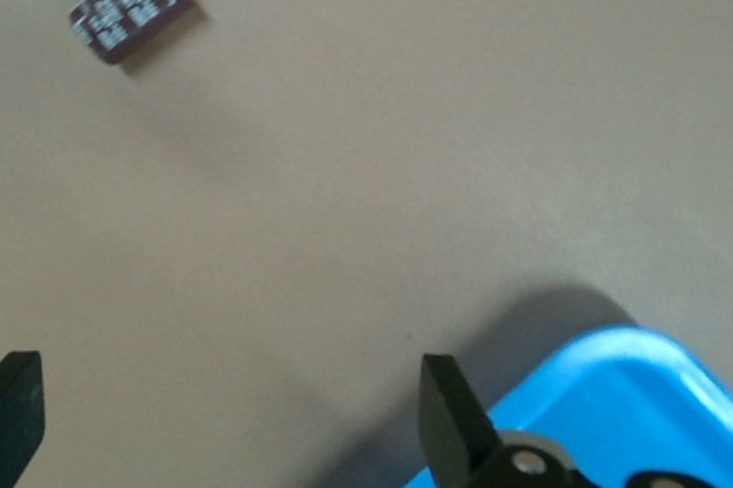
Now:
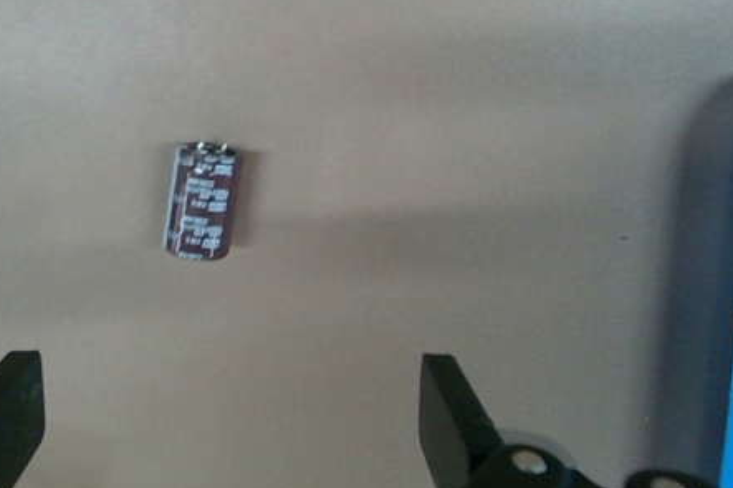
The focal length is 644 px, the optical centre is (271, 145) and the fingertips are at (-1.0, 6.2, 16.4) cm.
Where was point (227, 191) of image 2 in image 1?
[157, 12]
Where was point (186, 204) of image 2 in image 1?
out of view
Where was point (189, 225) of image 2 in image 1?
[104, 10]
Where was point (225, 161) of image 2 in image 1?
out of view
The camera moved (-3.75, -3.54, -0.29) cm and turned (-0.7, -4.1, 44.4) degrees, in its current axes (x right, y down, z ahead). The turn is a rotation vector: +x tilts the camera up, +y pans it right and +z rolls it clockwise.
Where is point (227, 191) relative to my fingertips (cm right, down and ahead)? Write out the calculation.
In image 1: (157, 12)
Lens distortion: small
With the camera's turn undone = (157, 12) rotated by (0.7, 4.1, -44.4) degrees = (137, 106)
Shift in x = 137 - 227 = -90 px
Pixels from centre = 137 - 271 = -134 px
Depth = (focal length · move right - pixels from centre · move ahead) / shift = (644 · (-3.75) - (-134) · (-0.29)) / (-90) = (-2415 - 38.86) / (-90) = -2453.86 / (-90) = 27.3 cm
Right of the camera = (x - centre x) · depth / focal length = (227 - 271) · 27.3 / 644 = -1.9 cm
Down from the camera = (y - centre y) · depth / focal length = (191 - 145) · 27.3 / 644 = 1.9 cm
From the fingertips = (right, down, depth) - fingertips = (-1.9, 1.9, 27.3) - (-1.0, 6.2, 16.4) = (-0.9, -4.3, 10.9) cm
Would the fingertips close on that exact spot? no
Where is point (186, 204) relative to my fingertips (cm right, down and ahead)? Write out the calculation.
In image 1: out of view, so can't triangulate
Depth ≈ 26.9 cm
Right of the camera = (x - centre x) · depth / focal length = (186 - 271) · 26.9 / 644 = -3.6 cm
Down from the camera = (y - centre y) · depth / focal length = (204 - 145) · 26.9 / 644 = 2.5 cm
From the fingertips = (right, down, depth) - fingertips = (-3.6, 2.5, 26.9) - (-1.0, 6.2, 16.4) = (-2.6, -3.7, 10.5) cm
Would the fingertips close on that exact spot? no
